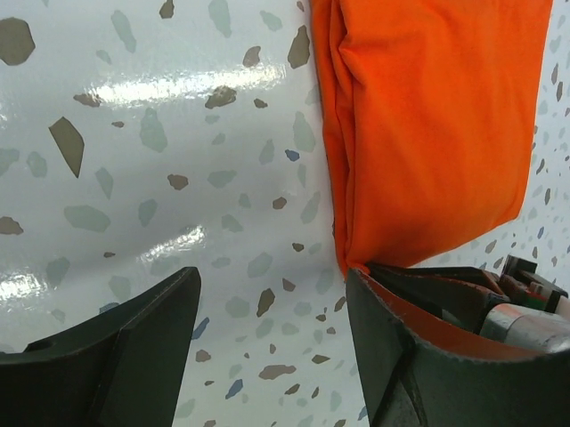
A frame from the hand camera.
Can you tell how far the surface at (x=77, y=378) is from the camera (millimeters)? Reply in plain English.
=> The depth of the surface at (x=77, y=378) is 62 millimeters.
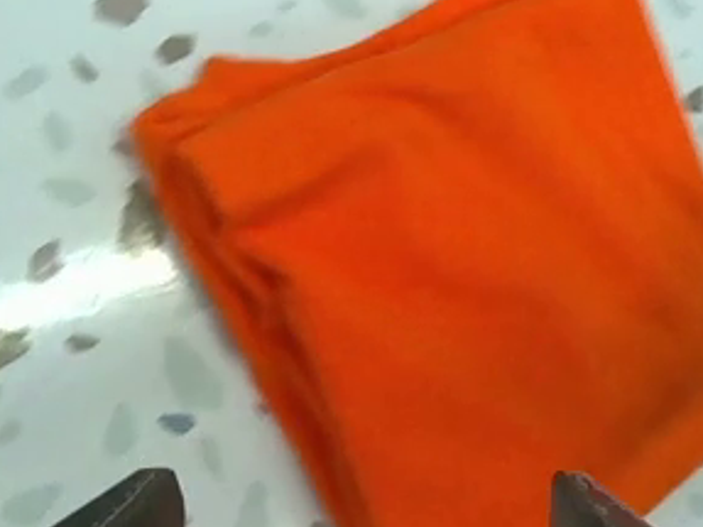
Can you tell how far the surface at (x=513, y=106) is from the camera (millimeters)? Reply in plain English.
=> The depth of the surface at (x=513, y=106) is 362 millimeters.
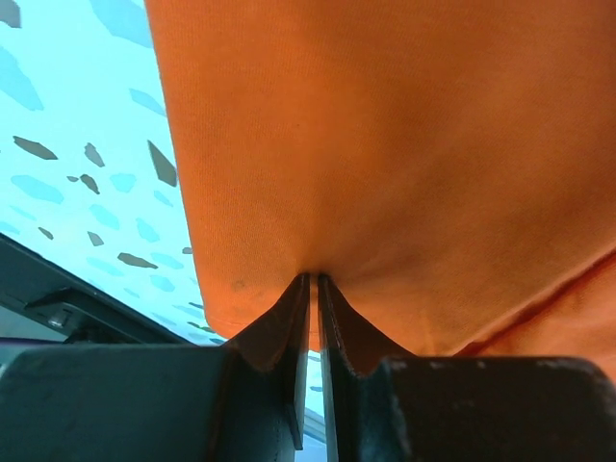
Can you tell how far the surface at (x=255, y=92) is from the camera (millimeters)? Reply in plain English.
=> The depth of the surface at (x=255, y=92) is 87 millimeters.
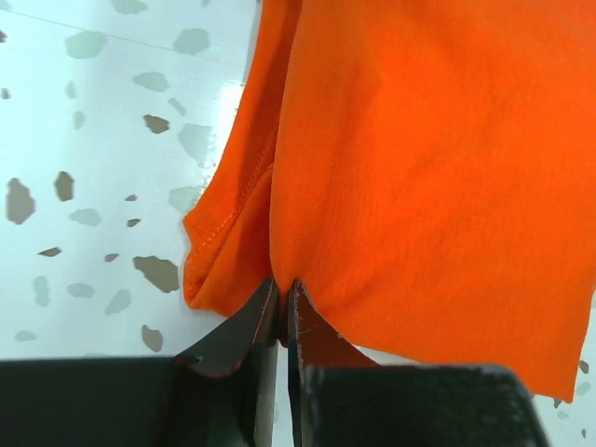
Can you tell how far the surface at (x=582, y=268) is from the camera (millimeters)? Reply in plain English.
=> The depth of the surface at (x=582, y=268) is 207 millimeters.
